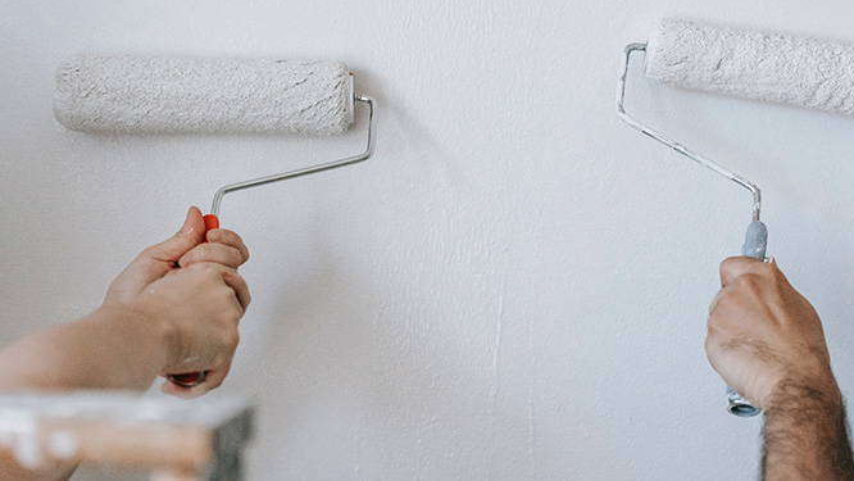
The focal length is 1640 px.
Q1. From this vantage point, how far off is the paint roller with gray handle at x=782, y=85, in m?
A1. Around 1.25 meters.

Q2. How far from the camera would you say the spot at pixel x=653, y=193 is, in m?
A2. Around 1.30 meters.

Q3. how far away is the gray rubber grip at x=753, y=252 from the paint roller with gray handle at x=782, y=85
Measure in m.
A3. Around 0.13 meters.

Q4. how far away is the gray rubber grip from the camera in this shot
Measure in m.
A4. Around 1.22 meters.

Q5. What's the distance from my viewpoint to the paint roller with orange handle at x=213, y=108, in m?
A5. Around 1.22 meters.

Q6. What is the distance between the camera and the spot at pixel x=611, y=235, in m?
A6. Around 1.30 meters.

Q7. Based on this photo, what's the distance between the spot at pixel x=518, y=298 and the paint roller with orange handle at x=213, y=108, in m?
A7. Around 0.28 meters.

